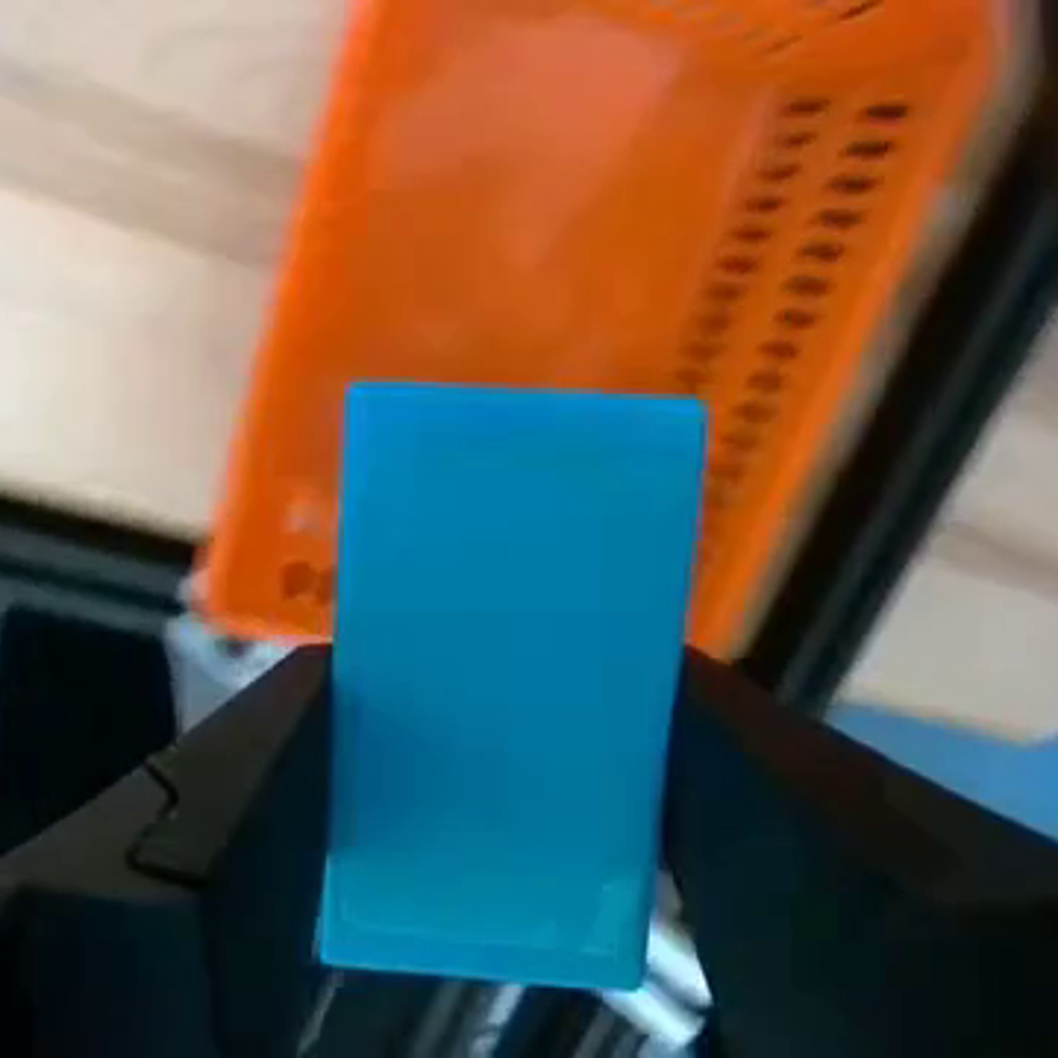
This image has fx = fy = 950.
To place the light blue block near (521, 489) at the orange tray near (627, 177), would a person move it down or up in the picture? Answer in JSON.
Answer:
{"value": "up"}
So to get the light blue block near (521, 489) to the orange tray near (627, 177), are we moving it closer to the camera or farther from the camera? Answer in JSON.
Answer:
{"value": "farther"}
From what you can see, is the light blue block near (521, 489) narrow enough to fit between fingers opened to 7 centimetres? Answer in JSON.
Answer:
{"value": true}
